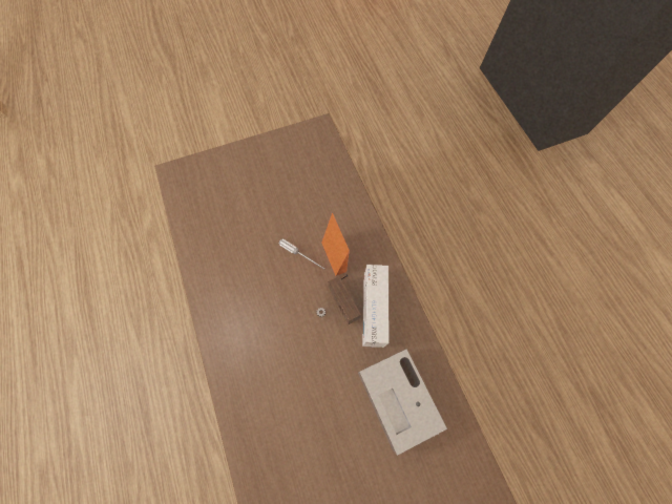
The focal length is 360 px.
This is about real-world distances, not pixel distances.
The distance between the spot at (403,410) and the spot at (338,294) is 0.283 m.
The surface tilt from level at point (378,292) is 0 degrees.
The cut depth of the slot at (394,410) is 0.020 m.
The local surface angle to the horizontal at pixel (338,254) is 79 degrees.
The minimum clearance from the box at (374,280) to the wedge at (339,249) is 0.046 m.
